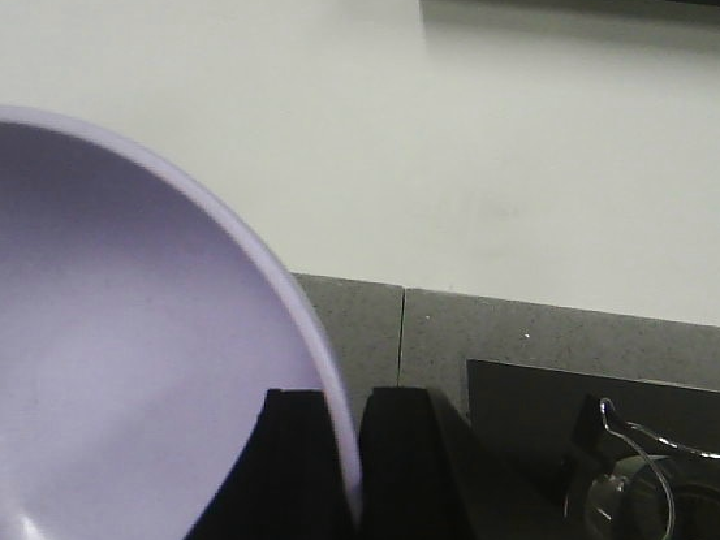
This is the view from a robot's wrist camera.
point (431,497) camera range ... 89 mm
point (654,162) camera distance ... 583 mm
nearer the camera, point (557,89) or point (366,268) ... point (557,89)
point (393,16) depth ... 537 mm
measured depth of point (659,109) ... 558 mm
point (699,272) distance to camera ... 639 mm
